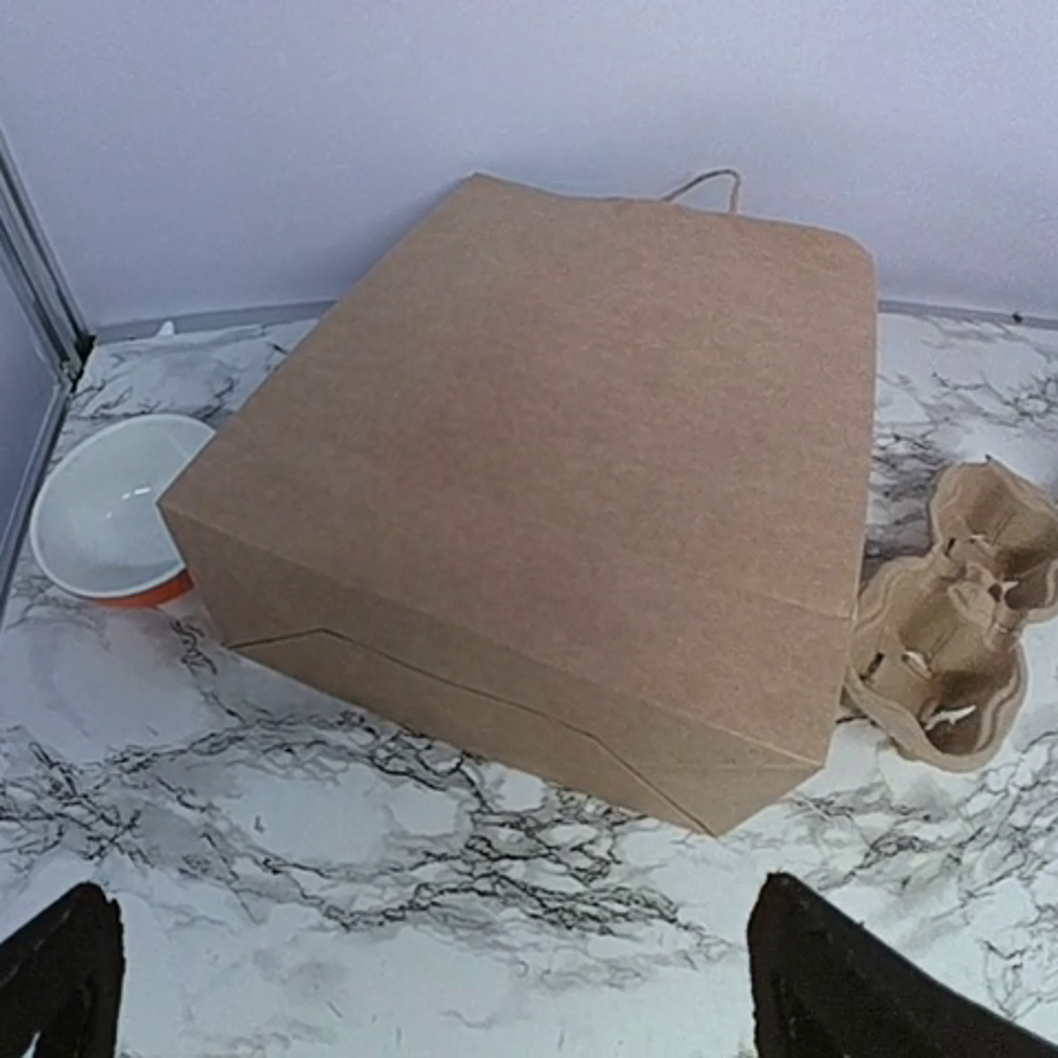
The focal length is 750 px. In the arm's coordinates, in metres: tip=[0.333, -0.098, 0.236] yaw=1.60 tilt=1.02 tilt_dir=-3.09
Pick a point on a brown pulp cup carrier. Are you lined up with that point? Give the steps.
Brown pulp cup carrier: pixel (933, 673)
Spot straight below the gripper: (458, 967)
Offset right in the image ≈ 0.261 m
Offset up in the image ≈ 0.118 m
Image right, in the arm's axes = (cos(yaw), sin(yaw)) = (cos(1.60), sin(1.60)) = (-0.029, 1.000)
Image up, in the arm's axes = (-sin(yaw), cos(yaw)) = (-1.000, -0.029)
Move = offset right × image right + offset up × image up = 0.261 × (-0.029, 1.000) + 0.118 × (-1.000, -0.029) = (-0.126, 0.258) m
Target = tip + move = (0.333, -0.098) + (-0.126, 0.258) = (0.207, 0.160) m
Length of the move = √((-0.126)² + 0.258²) = 0.287 m
Lined up (within 0.02 m)? 0.287 ≥ 0.02, so no
